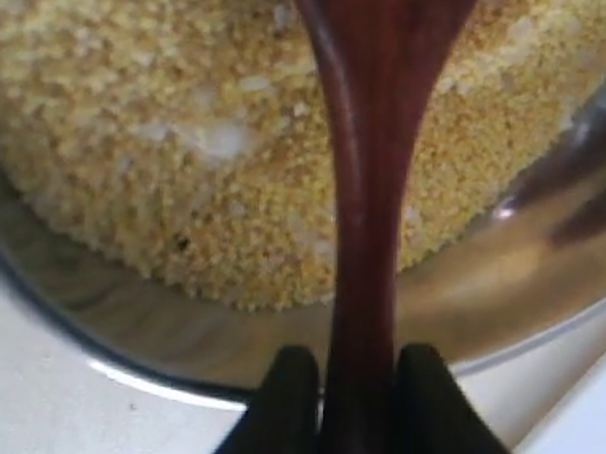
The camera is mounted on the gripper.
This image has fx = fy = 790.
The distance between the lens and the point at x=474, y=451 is 0.09 meters.
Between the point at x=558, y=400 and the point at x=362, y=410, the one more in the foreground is the point at x=362, y=410.
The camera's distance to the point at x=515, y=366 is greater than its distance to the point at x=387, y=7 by 0.17 meters.
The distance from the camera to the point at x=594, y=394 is 0.30 meters.
